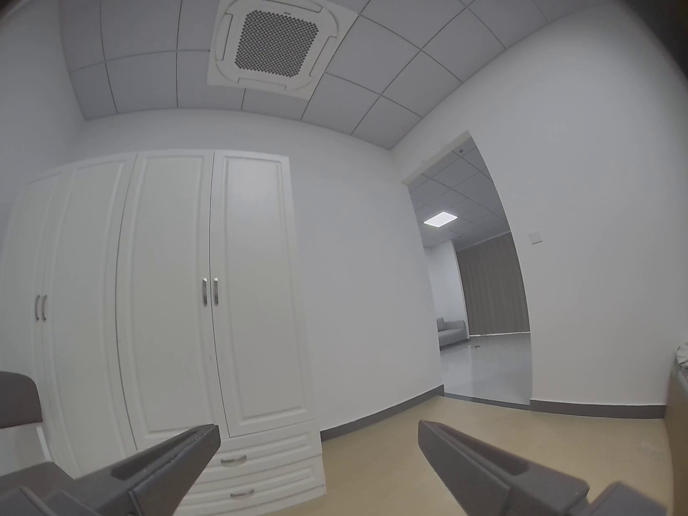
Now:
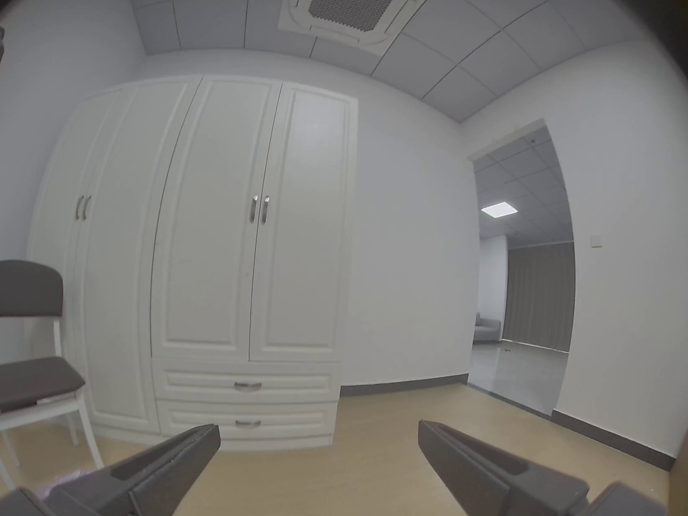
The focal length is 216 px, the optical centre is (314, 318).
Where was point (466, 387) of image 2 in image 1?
[445, 398]
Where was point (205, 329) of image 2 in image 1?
[181, 415]
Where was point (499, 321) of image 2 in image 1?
[462, 320]
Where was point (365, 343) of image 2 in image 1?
[337, 384]
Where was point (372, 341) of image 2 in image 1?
[344, 380]
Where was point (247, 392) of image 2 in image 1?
[234, 466]
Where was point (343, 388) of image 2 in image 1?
[325, 433]
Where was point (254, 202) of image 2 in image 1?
[205, 283]
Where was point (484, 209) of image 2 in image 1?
[425, 222]
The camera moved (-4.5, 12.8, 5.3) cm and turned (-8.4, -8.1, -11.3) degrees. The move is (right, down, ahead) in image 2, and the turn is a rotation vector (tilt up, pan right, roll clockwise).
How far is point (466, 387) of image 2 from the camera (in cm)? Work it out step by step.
In image 1: (445, 398)
Lens distortion: too large to triangulate
Estimated depth ≈ 180.1 cm
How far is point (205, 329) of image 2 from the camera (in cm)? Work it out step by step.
In image 1: (181, 415)
Lens distortion: too large to triangulate
Estimated depth ≈ 78.0 cm
